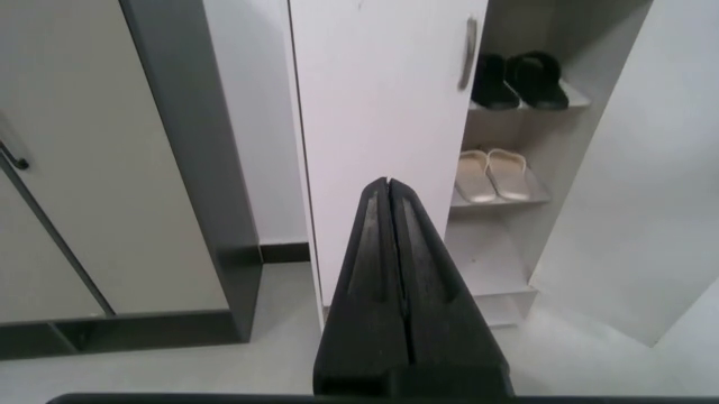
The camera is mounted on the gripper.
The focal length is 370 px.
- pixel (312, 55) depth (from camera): 48 centimeters
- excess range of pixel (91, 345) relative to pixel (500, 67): 17 centimeters
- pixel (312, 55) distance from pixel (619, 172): 52 centimeters
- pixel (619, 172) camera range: 59 centimeters
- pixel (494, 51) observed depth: 75 centimeters
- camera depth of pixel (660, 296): 64 centimeters
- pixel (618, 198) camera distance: 61 centimeters
